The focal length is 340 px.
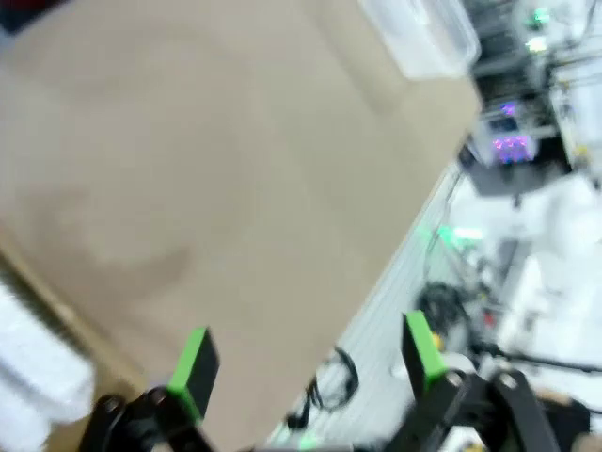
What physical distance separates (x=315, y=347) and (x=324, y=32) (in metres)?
0.482

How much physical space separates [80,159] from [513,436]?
39.0 cm

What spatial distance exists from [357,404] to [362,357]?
0.391 ft

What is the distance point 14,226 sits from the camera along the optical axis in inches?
10.02

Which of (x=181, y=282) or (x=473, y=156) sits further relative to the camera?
(x=473, y=156)

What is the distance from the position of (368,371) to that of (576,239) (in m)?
0.578

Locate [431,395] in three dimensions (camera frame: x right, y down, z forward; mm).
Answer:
(36, 47, 86)

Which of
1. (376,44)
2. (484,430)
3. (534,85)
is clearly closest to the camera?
(484,430)

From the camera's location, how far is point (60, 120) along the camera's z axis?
28.0 centimetres

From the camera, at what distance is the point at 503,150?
254.2 centimetres

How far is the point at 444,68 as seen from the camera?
19.87 inches

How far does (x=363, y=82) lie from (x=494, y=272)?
0.883m

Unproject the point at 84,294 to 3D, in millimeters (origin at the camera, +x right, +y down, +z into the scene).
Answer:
(-228, 65, 299)

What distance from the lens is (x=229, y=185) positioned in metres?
0.398

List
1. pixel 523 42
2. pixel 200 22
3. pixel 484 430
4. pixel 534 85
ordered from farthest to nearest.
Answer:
pixel 534 85
pixel 523 42
pixel 200 22
pixel 484 430

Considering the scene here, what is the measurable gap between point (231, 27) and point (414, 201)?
422 mm

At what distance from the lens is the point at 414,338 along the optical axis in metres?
0.118

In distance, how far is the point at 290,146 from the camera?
44.6cm

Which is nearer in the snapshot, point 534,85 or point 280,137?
point 280,137

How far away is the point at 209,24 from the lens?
1.221 ft

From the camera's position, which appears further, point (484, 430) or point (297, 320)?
point (297, 320)

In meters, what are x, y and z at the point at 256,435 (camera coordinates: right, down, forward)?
(-0.067, 0.284, 0.415)

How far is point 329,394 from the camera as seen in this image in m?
0.663
